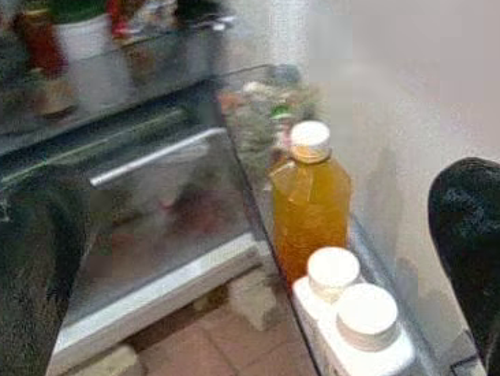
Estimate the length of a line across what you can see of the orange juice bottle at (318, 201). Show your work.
Real size ≈ 6.4 cm
Opposite edges: (272, 204), (349, 200)
Apparent size = √((349 − 272)² + (204 − 200)²) = 77 px
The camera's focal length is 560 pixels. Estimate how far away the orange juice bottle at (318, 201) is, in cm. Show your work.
Distance = focal length × real size ÷ apparent size = 560 × 6.4 ÷ 77 = 46.5 cm
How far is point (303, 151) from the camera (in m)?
0.42
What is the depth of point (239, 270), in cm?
93.5
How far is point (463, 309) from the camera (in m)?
0.09
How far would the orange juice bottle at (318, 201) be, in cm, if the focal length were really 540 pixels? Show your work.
Distance = focal length × real size ÷ apparent size = 540 × 6.4 ÷ 77 = 44.9 cm
